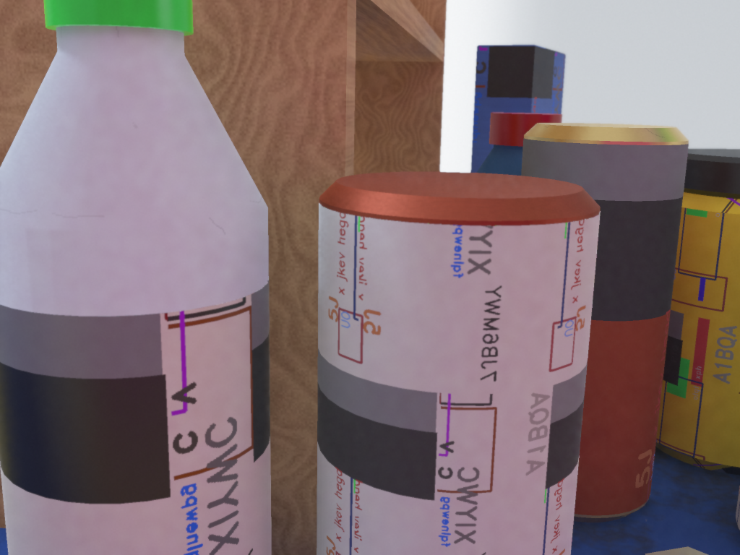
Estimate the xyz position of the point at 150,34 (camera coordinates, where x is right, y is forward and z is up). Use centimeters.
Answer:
(-4.4, 15.8, 4.9)

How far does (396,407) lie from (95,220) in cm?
7.2

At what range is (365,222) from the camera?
16.4 cm

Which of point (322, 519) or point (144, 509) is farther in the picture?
point (322, 519)

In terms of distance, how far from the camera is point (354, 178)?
0.191 metres

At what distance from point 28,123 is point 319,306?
74 mm

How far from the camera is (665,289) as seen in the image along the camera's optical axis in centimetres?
25.6

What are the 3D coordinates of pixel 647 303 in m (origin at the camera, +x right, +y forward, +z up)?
(0.089, 0.251, -0.008)

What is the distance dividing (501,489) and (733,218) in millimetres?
169

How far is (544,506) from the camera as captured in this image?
17.6 centimetres

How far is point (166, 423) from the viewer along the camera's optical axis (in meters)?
0.158

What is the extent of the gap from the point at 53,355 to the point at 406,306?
0.231 feet

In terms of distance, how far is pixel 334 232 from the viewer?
17.2 cm

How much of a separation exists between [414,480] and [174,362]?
0.057 m

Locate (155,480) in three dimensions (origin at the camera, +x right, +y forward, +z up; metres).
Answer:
(-0.044, 0.159, -0.041)

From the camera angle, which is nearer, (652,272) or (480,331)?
(480,331)

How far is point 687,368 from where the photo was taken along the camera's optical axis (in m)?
0.305

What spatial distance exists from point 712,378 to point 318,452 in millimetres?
177

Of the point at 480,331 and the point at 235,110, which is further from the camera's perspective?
the point at 235,110

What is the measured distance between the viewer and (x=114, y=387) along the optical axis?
0.501 feet

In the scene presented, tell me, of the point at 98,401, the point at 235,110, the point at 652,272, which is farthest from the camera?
the point at 652,272

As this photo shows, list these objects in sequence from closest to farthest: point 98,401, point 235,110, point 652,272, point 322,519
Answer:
point 98,401 → point 322,519 → point 235,110 → point 652,272

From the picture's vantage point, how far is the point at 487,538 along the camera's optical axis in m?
0.172
